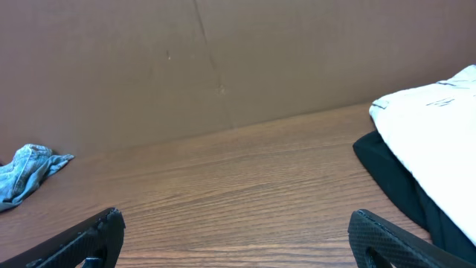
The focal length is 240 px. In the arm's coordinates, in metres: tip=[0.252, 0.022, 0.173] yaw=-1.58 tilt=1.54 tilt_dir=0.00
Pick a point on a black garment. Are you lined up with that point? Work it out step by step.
Black garment: at (396, 181)
Spot straight below the gripper: below the image
Offset right in the image ≈ 0.177 m
Offset up in the image ≈ 0.194 m
Image right, in the arm's axes = (cos(yaw), sin(yaw)) = (cos(-1.58), sin(-1.58)) = (-0.009, -1.000)
Image up, in the arm's axes = (-sin(yaw), cos(yaw)) = (1.000, -0.009)
Move = offset right × image right + offset up × image up = 0.177 × (-0.009, -1.000) + 0.194 × (1.000, -0.009) = (0.192, -0.179) m
Target = tip + move = (0.252, 0.022) + (0.192, -0.179) = (0.444, -0.157) m
Length of the move = √(0.192² + (-0.179)²) = 0.262 m
Lined up (within 0.02 m)? 0.262 ≥ 0.02, so no
